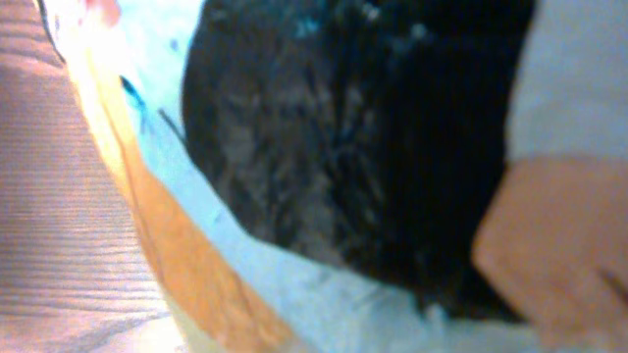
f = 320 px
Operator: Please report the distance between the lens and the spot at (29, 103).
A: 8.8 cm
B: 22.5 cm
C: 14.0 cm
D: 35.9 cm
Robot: B
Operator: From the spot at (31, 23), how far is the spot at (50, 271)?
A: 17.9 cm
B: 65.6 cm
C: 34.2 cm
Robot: A
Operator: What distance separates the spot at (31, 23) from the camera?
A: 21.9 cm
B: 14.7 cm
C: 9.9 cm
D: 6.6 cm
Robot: A
